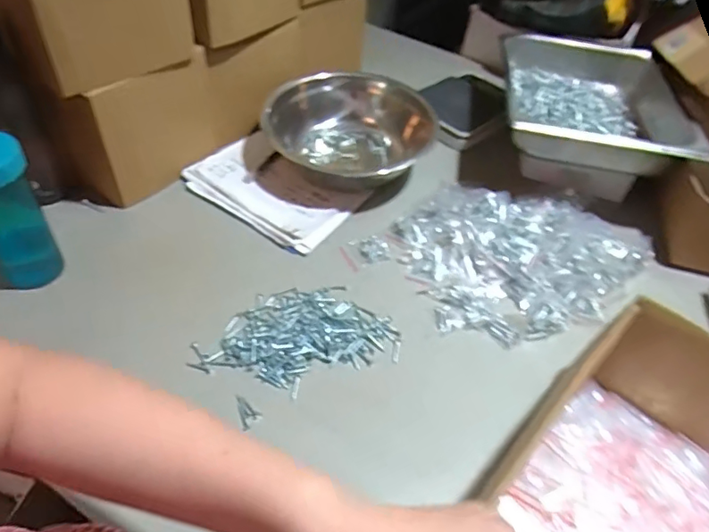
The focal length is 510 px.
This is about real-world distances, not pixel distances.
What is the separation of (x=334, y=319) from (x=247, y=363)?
0.358 ft

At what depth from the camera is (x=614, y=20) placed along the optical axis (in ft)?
2.863

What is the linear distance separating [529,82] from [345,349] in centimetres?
59.9

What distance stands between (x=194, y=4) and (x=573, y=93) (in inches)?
23.81

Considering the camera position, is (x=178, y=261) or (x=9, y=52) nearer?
(x=9, y=52)

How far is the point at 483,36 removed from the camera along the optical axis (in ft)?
3.489

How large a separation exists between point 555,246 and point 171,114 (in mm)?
563

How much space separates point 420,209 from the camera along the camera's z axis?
2.349 feet

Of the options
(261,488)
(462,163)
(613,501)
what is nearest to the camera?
(261,488)

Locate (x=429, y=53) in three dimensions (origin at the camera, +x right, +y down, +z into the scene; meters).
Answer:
(0.147, -0.420, 1.008)

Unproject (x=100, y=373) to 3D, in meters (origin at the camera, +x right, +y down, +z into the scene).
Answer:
(-0.157, 0.066, 0.320)

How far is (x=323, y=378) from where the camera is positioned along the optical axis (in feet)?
1.817

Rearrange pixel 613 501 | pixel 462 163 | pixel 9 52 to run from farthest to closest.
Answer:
pixel 462 163 → pixel 9 52 → pixel 613 501

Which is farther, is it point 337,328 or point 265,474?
point 337,328

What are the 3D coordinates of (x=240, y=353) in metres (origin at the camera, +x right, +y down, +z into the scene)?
(-0.122, 0.094, 0.553)

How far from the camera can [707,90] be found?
67.9 centimetres

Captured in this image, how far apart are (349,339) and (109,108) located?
391 millimetres

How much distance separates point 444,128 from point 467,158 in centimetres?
7.5

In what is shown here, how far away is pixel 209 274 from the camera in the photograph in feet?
2.101

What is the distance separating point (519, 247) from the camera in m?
0.658

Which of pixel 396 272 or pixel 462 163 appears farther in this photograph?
pixel 462 163

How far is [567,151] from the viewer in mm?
724

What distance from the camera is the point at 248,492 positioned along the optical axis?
0.921 feet
